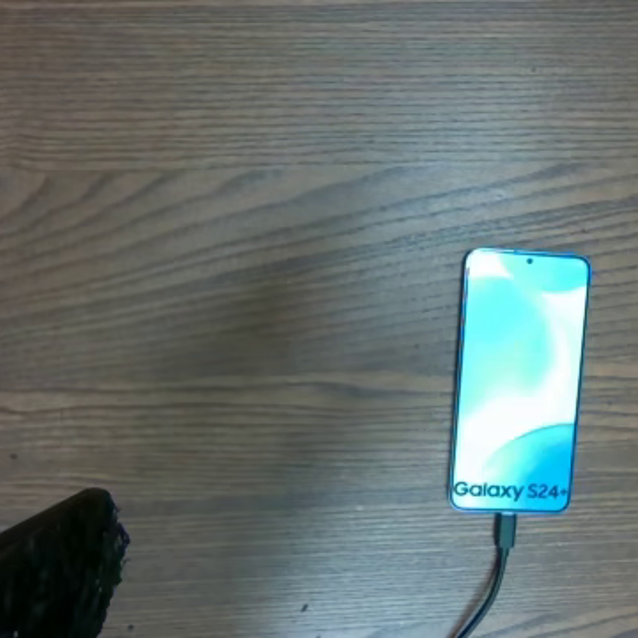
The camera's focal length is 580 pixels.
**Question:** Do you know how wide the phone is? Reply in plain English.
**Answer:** The breadth of the phone is about 2.9 inches.

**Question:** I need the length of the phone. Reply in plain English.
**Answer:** Physically, the phone is about 6.1 inches in length.

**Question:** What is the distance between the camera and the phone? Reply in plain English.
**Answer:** The distance from the camera to the phone is 13.4 inches.

